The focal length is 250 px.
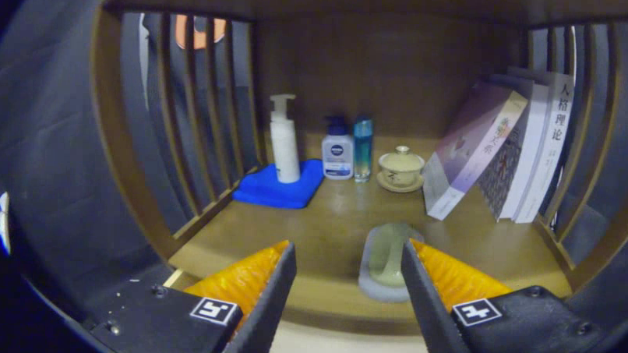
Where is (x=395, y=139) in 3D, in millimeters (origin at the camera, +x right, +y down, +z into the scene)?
(153, -78, 452)

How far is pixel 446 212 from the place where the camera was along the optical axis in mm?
330

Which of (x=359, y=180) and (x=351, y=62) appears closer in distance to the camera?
(x=351, y=62)

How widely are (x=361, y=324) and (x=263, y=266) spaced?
0.16m

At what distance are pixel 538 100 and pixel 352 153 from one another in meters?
0.33

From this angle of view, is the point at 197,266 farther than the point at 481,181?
No

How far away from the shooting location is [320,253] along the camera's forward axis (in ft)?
1.03

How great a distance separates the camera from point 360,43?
0.37 meters

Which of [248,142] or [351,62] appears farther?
[248,142]

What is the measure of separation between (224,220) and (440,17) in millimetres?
536

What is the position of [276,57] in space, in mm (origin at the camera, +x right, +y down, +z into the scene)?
(-79, -257, 427)

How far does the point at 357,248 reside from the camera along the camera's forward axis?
1.035ft

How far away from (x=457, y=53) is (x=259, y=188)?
0.44 meters

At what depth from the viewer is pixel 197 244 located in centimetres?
33.0

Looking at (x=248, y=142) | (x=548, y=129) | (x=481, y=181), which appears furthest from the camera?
(x=248, y=142)

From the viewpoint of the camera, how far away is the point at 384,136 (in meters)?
0.46

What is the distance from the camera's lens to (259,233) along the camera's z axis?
1.175 ft

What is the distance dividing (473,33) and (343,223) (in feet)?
1.42

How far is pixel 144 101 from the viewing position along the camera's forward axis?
0.80m

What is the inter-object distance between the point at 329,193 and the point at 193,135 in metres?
0.26

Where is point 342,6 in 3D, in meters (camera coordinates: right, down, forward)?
(0.034, -0.301, 0.302)

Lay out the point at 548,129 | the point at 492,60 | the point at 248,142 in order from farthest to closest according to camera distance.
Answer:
the point at 248,142, the point at 492,60, the point at 548,129

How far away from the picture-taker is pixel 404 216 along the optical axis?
366 millimetres
